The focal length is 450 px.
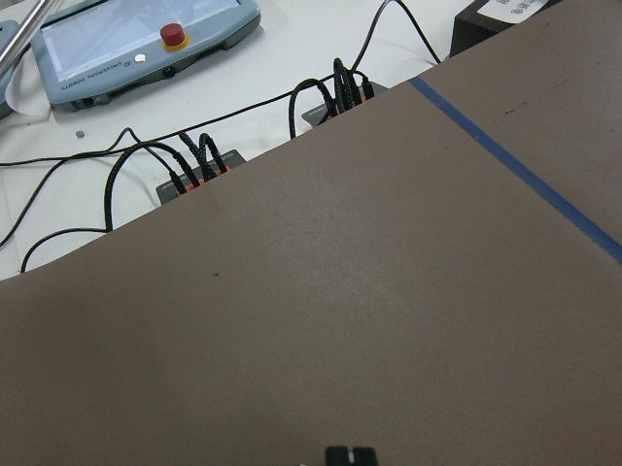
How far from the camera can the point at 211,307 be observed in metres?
0.284

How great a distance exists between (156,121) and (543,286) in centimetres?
46.9

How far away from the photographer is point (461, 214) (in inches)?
11.75

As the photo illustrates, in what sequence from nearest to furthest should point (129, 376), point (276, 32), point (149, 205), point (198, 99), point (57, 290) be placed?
point (129, 376), point (57, 290), point (149, 205), point (198, 99), point (276, 32)

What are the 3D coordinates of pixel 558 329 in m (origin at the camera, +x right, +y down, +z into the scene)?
(0.136, 0.054, 0.248)

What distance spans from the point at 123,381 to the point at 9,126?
486 millimetres

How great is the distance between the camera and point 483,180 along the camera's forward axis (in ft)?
1.023

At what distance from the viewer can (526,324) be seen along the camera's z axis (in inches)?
9.92

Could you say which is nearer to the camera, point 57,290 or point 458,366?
point 458,366

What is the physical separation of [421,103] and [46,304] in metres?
0.312

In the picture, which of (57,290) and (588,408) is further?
(57,290)

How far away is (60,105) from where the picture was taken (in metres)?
0.572

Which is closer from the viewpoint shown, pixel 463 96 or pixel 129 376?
pixel 129 376

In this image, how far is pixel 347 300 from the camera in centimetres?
27.5

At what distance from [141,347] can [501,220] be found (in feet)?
0.789

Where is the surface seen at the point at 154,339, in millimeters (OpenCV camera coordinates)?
(-97, 66, 276)

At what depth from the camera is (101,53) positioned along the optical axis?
600 mm

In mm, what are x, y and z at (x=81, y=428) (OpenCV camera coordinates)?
(-128, 110, 249)

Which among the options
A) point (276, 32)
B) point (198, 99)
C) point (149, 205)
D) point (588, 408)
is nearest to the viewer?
point (588, 408)

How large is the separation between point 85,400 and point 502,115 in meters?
0.344

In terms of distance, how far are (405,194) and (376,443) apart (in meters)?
0.162

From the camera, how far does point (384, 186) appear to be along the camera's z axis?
32.0 cm

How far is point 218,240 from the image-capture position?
0.312m
